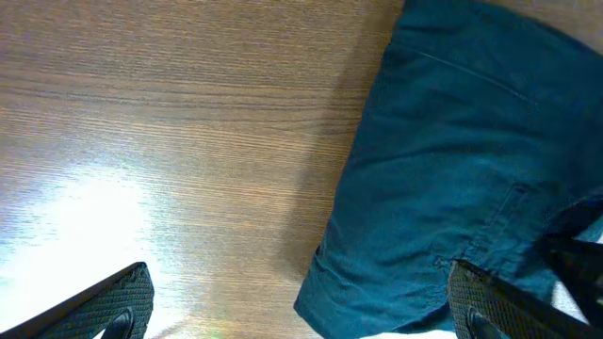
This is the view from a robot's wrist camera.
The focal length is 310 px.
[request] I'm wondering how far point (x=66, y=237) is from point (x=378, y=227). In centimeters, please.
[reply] About 29.9 centimeters.
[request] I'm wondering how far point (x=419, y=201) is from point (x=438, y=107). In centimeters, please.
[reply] About 7.3 centimeters.
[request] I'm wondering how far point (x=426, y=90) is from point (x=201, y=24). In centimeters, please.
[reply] About 17.6 centimeters.
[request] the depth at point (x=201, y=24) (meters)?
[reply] About 0.229 meters.
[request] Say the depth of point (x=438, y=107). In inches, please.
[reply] About 9.0 inches.
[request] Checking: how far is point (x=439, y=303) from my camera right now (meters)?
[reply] About 0.266 meters.
